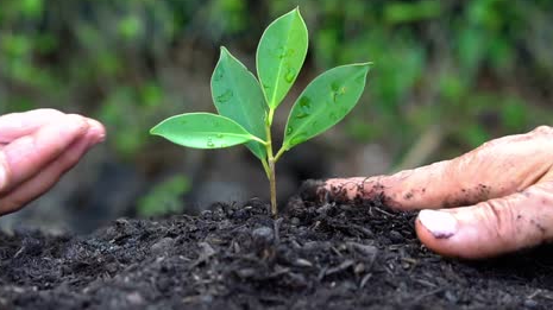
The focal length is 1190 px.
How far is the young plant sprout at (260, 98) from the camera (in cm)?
50.5
